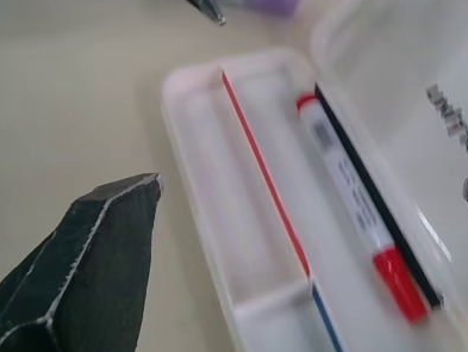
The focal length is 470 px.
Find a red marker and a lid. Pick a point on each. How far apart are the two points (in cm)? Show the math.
Red marker: pixel (373, 233), depth ≈ 22.5 cm
Lid: pixel (418, 51), depth ≈ 23.7 cm
Difference across the image ≈ 9.2 cm
Depth difference = 23.7 - 22.5 = 1.2 cm
Straight-line distance = √(difference across the image² + depth difference²) = √(9.2² + 1.2²) = 9.3 cm
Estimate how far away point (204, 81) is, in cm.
27.7
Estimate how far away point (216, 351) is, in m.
0.195
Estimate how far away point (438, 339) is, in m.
0.202
